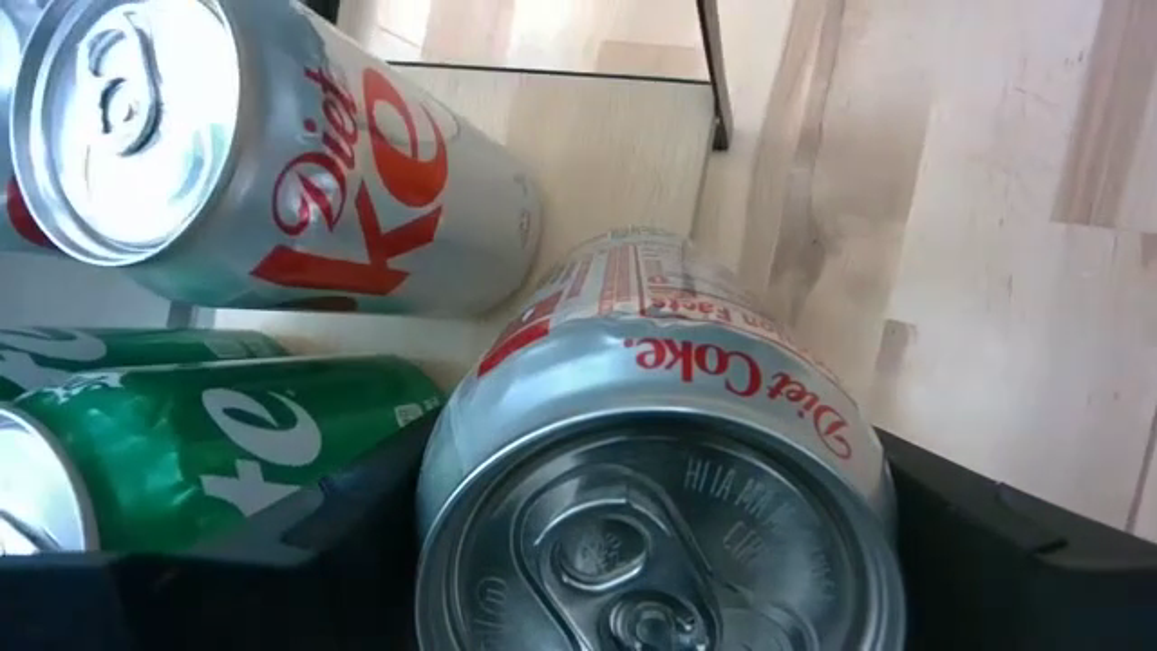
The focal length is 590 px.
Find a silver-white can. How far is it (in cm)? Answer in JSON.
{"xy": [657, 507], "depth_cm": 6.7}
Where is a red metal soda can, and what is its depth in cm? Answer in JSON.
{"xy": [22, 235], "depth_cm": 13.3}
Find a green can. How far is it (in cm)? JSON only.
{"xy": [154, 451], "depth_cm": 11.2}
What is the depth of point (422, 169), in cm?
12.9
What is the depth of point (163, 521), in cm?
10.9
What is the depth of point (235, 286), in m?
0.110
